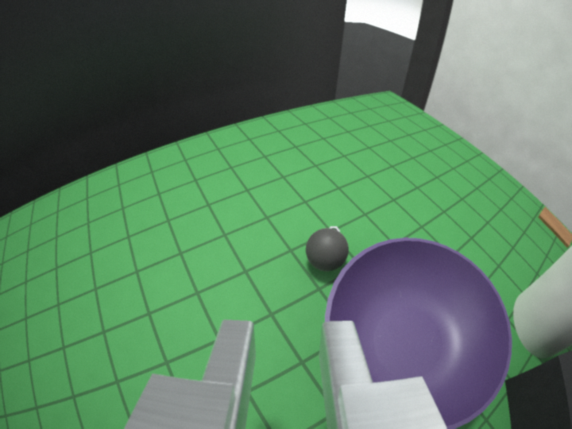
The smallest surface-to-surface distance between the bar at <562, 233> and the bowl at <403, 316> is 21.8 cm.
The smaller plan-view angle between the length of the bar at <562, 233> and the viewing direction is 32 degrees.
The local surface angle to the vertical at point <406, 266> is 40 degrees.
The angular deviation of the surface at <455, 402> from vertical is 38 degrees.
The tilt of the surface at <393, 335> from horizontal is 0 degrees.
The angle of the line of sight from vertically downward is 42 degrees.
